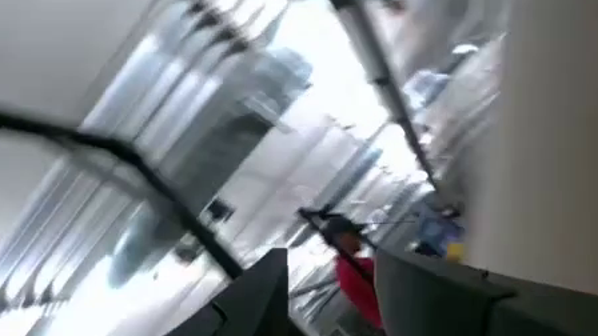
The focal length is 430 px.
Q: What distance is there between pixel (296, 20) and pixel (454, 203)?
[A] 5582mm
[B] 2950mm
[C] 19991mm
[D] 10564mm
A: B
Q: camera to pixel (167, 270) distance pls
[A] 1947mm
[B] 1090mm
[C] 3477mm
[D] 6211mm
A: C
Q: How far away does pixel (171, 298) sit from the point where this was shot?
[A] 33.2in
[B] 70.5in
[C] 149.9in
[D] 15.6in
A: C
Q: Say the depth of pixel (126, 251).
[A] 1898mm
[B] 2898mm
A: B
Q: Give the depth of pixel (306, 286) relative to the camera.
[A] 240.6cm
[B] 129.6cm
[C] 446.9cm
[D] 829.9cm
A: C
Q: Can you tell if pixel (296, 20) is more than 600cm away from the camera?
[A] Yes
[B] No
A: B
